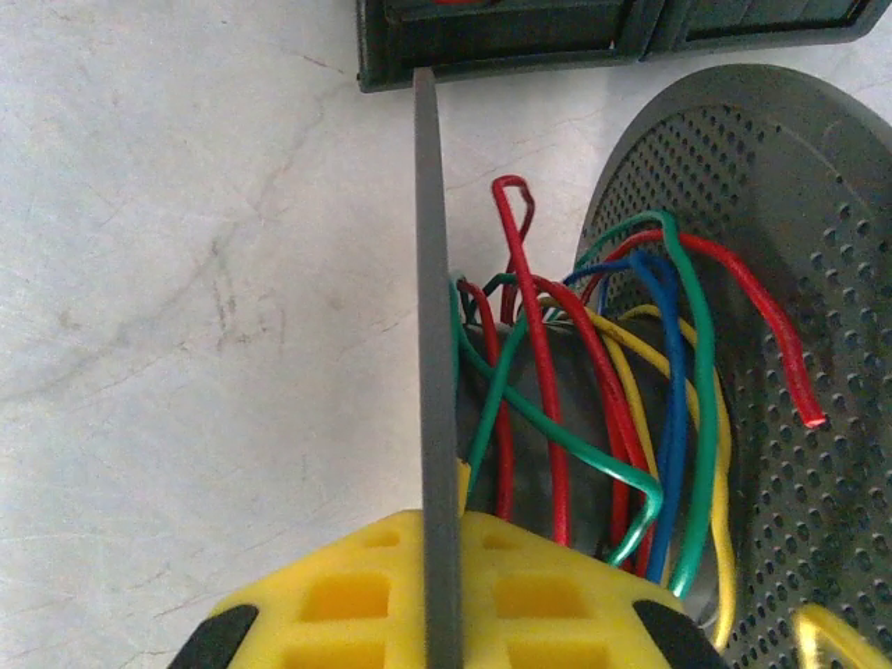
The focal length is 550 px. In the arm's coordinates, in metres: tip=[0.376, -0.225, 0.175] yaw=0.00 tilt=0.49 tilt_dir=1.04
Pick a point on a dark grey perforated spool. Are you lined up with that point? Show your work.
Dark grey perforated spool: at (770, 163)
Going straight down, the gripper lands at: (349, 404)
Error right in the picture ≈ 0.079 m
Error up in the picture ≈ 0.072 m
Picture right, in the arm's axes = (cos(yaw), sin(yaw)) = (cos(0.00), sin(0.00)) = (1.000, 0.000)
Picture up, in the arm's axes = (-sin(yaw), cos(yaw)) = (0.000, 1.000)
Move = error right × picture right + error up × picture up = 0.079 × (1.000, 0.000) + 0.072 × (0.000, 1.000) = (0.079, 0.072) m
Goal = tip + move = (0.376, -0.225) + (0.079, 0.072) = (0.455, -0.153) m
Length of the move = √(0.079² + 0.072²) = 0.107 m
Lined up (within 0.02 m)? 0.107 ≥ 0.02, so no
